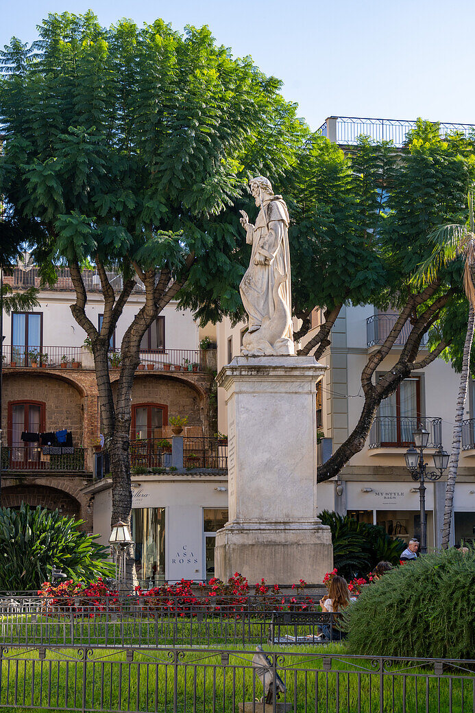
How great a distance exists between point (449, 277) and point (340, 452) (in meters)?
5.25

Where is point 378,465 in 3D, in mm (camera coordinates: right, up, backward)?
(4667, -3620, -34656)

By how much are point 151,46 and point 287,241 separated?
882 cm

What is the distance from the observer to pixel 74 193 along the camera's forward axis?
73.2 ft

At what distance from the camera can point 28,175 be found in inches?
864

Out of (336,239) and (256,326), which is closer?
(256,326)

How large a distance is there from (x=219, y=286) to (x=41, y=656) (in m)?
15.1

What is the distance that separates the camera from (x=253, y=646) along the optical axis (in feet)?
37.7

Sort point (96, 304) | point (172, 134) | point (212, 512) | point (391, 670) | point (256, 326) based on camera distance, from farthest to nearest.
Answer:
1. point (96, 304)
2. point (212, 512)
3. point (172, 134)
4. point (256, 326)
5. point (391, 670)

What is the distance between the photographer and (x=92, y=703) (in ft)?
30.5

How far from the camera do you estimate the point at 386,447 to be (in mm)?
34190

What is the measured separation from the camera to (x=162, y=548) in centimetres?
3294

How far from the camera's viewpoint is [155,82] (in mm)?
22595

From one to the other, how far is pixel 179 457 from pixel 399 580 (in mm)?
23654

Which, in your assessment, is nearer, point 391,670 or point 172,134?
point 391,670

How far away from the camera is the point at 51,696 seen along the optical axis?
392 inches

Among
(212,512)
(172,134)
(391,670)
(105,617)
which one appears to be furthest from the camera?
(212,512)

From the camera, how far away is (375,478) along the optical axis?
1362 inches

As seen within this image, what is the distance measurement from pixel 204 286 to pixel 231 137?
11.4 ft

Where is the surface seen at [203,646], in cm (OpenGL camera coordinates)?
(-39, -334, -1203)

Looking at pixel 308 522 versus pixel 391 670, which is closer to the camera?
pixel 391 670

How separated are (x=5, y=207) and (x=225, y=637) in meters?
15.2

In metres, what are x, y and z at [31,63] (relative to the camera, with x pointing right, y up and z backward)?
(-4.70, 6.67, -23.78)
